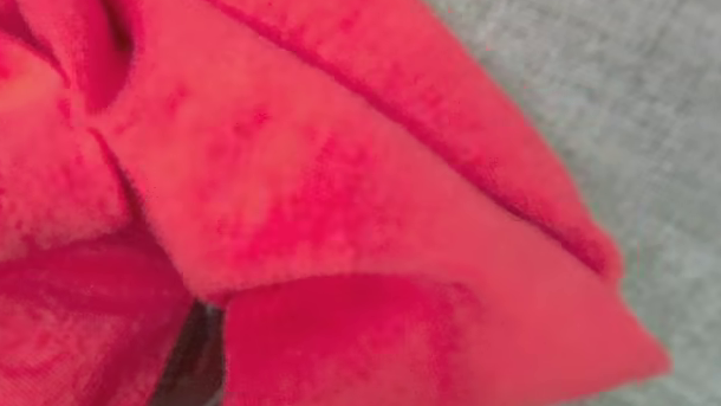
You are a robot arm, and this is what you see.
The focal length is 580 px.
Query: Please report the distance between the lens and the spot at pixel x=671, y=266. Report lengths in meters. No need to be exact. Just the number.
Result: 0.08
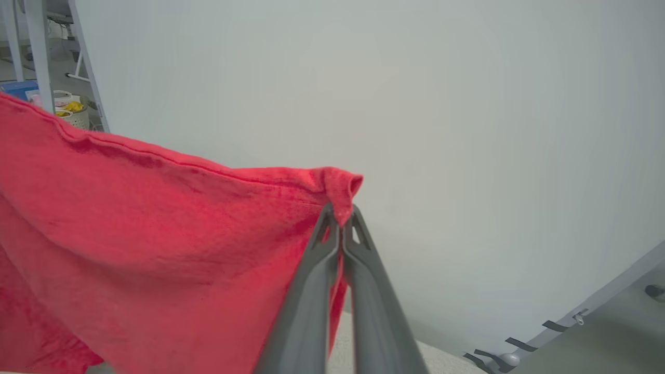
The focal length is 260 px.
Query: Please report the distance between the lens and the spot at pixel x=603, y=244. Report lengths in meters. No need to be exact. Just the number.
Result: 0.39
